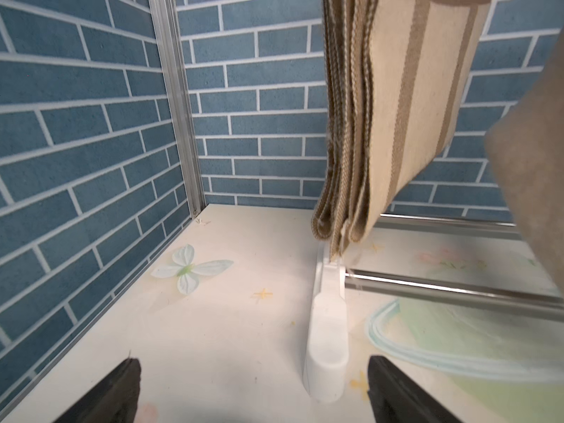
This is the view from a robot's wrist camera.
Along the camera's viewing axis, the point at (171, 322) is 24.9 cm out.
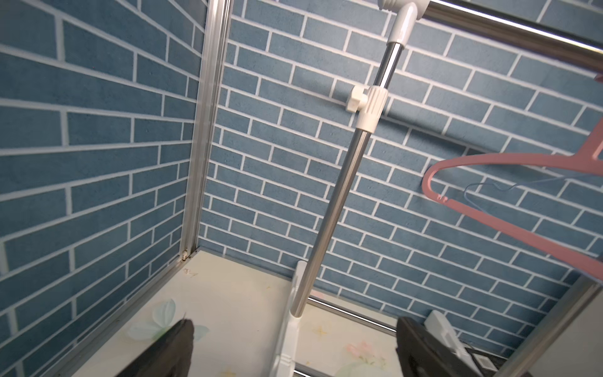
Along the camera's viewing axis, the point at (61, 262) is 27.4 cm out.
